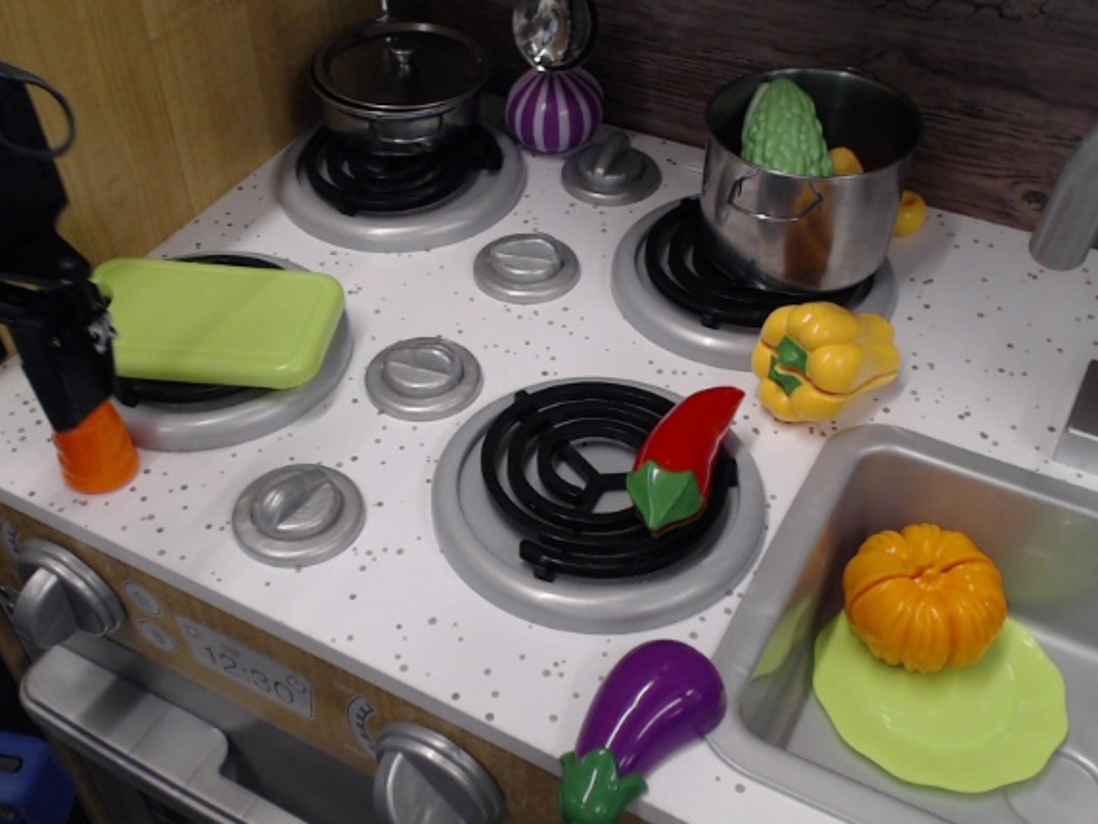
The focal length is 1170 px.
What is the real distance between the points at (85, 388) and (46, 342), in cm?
3.5
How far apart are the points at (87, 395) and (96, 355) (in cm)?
1.4
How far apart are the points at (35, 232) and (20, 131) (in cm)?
3.1
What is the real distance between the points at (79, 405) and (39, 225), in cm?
6.1
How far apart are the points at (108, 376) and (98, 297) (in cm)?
3.5
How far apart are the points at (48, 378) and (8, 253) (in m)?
0.04
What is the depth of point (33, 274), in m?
0.35
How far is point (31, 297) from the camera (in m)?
0.37
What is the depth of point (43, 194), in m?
0.37
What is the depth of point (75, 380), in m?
0.39
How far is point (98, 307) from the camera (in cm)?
36.7
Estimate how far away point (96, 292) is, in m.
0.37
